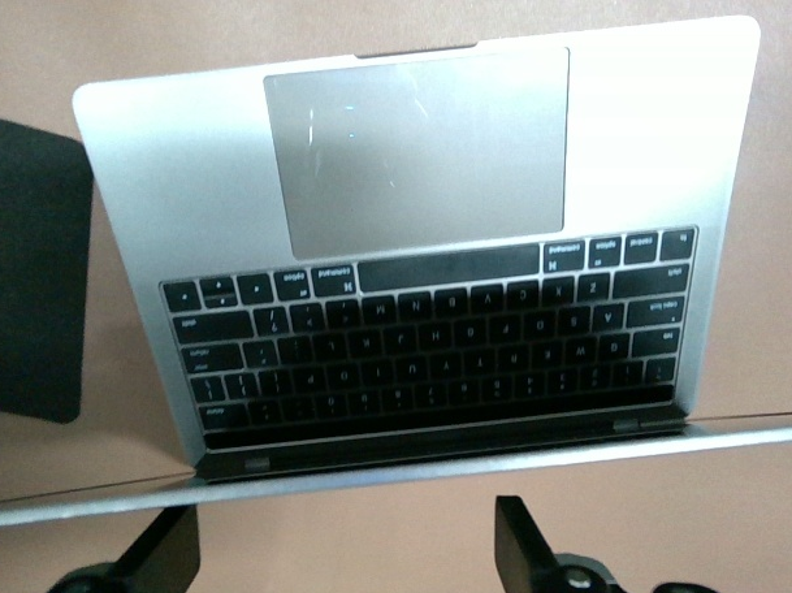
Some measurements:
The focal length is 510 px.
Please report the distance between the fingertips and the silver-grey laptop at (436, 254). 13.4 cm
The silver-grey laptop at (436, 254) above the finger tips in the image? yes
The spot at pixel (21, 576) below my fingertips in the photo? yes
